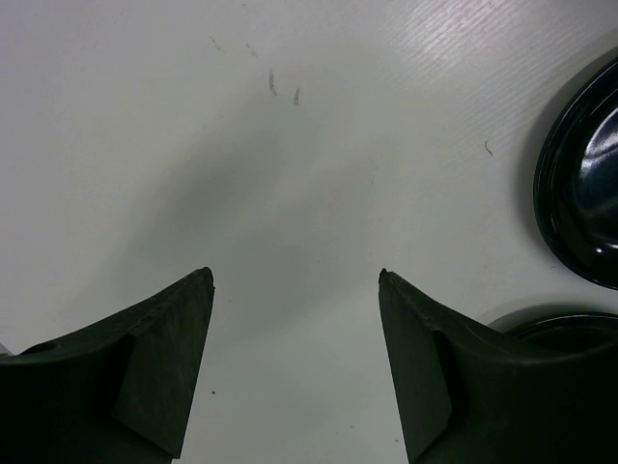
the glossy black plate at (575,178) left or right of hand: right
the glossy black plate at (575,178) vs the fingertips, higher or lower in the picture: higher
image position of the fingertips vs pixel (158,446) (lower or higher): higher
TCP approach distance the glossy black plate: 8.2 cm
